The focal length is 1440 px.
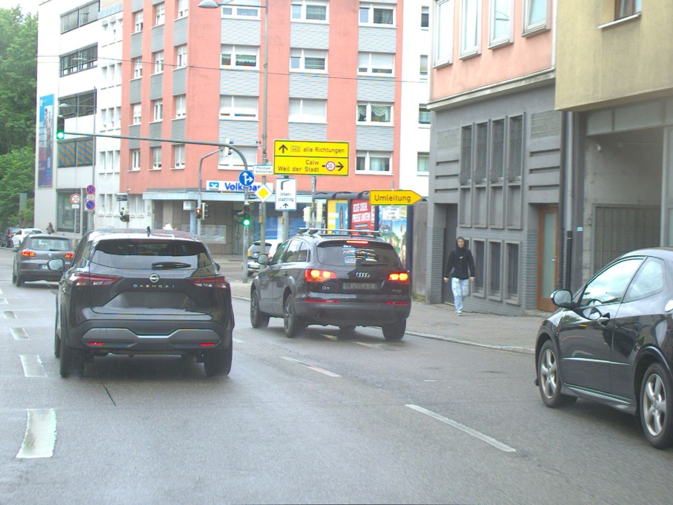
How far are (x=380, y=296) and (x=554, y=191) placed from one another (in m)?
8.51

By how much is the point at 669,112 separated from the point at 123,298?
42.8ft

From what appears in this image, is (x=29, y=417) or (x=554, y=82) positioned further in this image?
(x=554, y=82)

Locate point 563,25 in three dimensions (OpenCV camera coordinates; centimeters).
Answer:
(452, -449, 2866)

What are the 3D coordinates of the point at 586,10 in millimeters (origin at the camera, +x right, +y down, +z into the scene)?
(4629, -4455, 26644)

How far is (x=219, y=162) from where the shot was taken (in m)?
79.2

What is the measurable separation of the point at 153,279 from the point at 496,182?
65.4 ft

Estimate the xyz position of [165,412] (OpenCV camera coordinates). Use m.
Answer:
(-1.49, 1.37, 12.51)

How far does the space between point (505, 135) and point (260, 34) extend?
159 feet

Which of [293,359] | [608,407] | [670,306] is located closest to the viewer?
[670,306]

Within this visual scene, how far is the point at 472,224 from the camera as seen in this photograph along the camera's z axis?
35224 mm

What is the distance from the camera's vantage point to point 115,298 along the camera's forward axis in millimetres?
14381

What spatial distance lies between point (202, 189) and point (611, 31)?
55137 millimetres

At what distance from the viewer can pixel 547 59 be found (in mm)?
29693

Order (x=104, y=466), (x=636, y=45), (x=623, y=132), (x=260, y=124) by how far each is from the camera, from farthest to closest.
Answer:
(x=260, y=124) > (x=623, y=132) > (x=636, y=45) > (x=104, y=466)

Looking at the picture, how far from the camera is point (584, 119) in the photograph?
90.5ft

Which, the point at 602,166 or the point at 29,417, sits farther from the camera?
the point at 602,166

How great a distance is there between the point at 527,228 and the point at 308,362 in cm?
1367

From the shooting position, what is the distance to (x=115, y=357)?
1471 cm

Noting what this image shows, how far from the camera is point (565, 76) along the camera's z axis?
28.2m

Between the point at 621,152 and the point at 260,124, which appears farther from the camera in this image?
the point at 260,124

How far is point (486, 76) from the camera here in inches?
1341

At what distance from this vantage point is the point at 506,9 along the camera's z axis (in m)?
32.4
